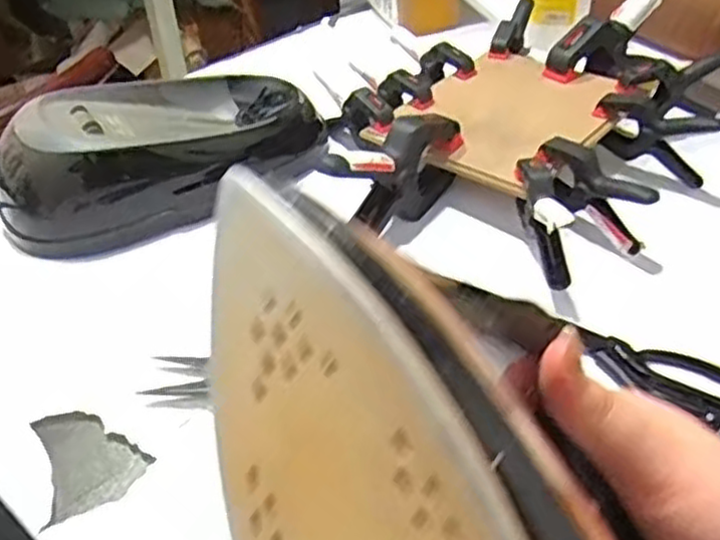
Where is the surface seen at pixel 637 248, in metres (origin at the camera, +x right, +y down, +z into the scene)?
(0.224, -0.017, 0.609)

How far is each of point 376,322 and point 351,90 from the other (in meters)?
0.577

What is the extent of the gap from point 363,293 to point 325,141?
581 millimetres

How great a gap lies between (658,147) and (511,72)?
167 mm

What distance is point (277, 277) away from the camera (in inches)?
7.90

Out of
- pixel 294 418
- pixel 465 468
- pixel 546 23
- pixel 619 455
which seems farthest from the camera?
pixel 546 23

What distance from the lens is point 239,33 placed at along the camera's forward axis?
7.033 ft

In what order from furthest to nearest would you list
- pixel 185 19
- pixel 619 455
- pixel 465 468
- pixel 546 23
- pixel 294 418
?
pixel 185 19, pixel 546 23, pixel 619 455, pixel 294 418, pixel 465 468

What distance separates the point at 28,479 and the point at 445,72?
21.70 inches

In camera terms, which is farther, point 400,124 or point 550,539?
point 400,124

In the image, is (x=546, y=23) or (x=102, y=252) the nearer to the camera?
(x=102, y=252)

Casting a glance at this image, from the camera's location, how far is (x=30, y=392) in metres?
0.533

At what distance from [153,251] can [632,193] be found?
39.3 cm

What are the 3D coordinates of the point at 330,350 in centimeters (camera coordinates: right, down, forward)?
(-0.7, 2.1, 19.3)

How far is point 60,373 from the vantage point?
54.6 centimetres

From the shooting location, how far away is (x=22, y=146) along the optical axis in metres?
0.627

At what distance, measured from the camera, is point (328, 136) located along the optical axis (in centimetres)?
76.1

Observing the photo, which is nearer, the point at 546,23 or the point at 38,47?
the point at 546,23

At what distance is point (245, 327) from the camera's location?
0.685ft

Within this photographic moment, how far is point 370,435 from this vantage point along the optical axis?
0.189m

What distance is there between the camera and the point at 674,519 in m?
0.256

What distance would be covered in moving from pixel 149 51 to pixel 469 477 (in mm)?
2048

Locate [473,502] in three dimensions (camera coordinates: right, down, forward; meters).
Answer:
(0.026, 0.053, 0.171)
